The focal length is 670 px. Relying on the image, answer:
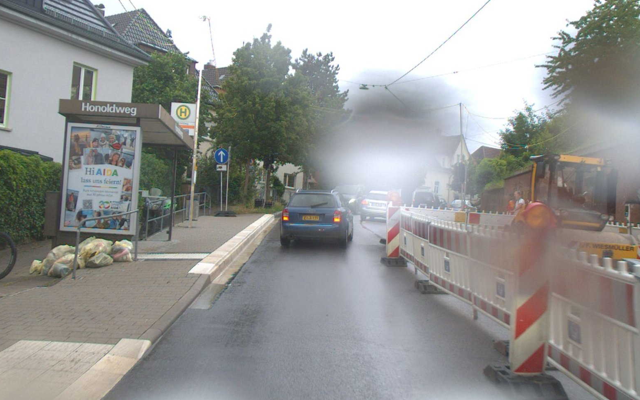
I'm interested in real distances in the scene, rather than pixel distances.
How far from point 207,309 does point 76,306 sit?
1.61 m

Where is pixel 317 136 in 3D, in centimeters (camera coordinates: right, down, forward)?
(-17, -438, 4810)

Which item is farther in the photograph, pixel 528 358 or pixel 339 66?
pixel 339 66

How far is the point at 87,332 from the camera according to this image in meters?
6.72

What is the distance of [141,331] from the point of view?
6.88 meters

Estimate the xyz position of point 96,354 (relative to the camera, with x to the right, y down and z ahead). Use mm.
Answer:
(-2004, 1324, 5990)

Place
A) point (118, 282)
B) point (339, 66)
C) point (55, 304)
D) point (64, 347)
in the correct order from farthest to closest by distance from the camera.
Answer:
1. point (339, 66)
2. point (118, 282)
3. point (55, 304)
4. point (64, 347)

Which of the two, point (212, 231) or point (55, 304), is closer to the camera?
point (55, 304)

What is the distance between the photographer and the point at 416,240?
40.6 ft

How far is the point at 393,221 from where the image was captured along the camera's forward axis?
552 inches

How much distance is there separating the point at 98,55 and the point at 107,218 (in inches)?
491

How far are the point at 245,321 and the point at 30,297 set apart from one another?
3.03m

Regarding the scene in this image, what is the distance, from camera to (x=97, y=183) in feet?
39.3

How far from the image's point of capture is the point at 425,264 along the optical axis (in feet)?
38.0

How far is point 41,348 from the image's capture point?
6.14m

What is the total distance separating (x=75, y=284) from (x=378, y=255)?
24.1 ft

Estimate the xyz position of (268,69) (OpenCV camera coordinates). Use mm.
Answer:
(-2531, -6080, 32498)

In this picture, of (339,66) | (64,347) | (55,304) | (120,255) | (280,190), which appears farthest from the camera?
(339,66)

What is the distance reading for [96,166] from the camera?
472 inches

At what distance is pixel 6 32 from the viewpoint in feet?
64.3

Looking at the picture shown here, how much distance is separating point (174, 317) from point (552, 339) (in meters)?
4.18

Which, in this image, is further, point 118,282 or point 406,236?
point 406,236

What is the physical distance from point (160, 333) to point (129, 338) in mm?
447
